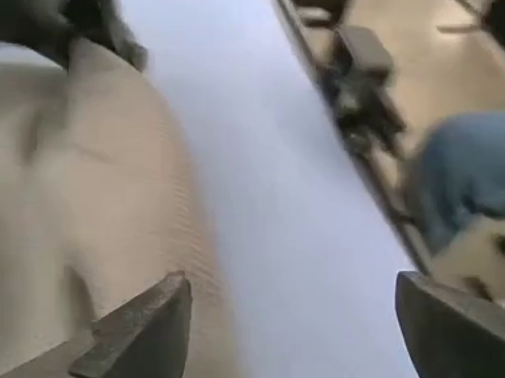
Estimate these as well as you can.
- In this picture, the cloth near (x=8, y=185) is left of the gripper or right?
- left
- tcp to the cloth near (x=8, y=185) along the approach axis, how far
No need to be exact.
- about 12 cm
